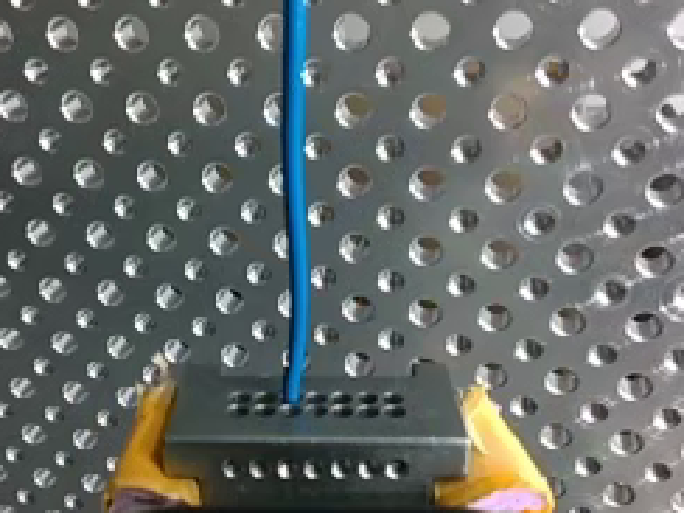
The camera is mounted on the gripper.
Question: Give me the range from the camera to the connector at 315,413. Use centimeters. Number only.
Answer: 11.7

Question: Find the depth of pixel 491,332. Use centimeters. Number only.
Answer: 24.8

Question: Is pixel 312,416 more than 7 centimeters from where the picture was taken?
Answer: Yes.

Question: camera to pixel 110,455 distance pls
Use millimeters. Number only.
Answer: 296

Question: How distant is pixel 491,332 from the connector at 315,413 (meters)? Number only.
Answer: 0.139

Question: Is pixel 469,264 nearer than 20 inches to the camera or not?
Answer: Yes.

